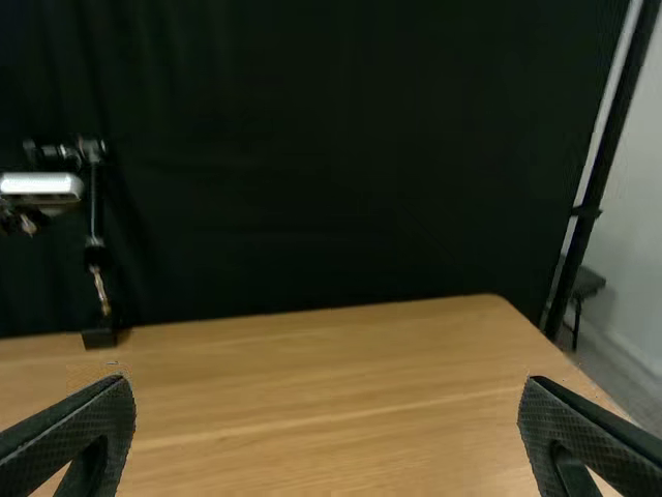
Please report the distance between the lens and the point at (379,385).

0.546 m

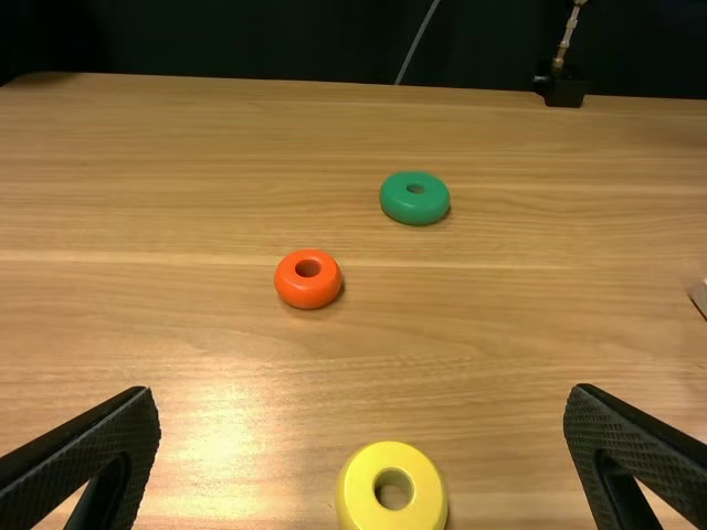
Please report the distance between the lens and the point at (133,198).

0.358 m

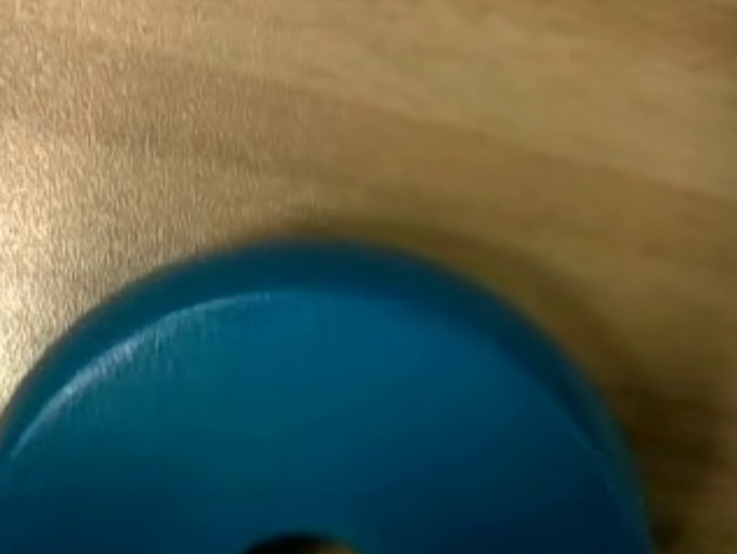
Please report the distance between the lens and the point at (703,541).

0.102 m

